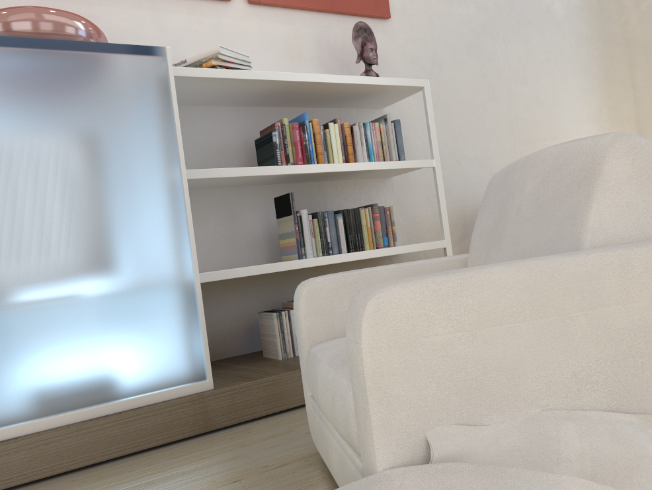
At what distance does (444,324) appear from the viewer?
1111mm

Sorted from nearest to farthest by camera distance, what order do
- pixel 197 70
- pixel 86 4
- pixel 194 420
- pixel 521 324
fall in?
pixel 521 324 < pixel 194 420 < pixel 197 70 < pixel 86 4

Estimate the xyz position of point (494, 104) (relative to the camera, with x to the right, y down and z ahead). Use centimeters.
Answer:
(123, -103, 431)

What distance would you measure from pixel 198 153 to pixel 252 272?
80cm

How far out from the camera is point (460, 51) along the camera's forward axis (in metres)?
4.17

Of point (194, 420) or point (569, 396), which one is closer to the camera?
point (569, 396)

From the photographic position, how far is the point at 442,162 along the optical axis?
4.00 metres

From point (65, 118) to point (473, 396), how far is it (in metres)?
1.78

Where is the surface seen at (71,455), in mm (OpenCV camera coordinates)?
(-889, 734, 2046)

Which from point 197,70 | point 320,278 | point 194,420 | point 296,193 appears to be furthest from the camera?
point 296,193

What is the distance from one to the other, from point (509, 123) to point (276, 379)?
288cm

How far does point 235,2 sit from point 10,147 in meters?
1.72

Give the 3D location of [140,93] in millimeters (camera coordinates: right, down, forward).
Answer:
(-729, -594, 2297)

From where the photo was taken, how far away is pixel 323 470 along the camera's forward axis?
1767 millimetres

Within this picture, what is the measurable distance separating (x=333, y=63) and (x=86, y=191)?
1942 mm

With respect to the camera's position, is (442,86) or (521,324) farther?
(442,86)

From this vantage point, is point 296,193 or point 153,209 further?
point 296,193

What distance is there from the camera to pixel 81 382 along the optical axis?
211 centimetres

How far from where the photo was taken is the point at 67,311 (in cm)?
210

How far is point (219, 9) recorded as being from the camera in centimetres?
324

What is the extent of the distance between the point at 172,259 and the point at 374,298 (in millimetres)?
1406

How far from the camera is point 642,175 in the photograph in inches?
53.8

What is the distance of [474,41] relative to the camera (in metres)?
4.25
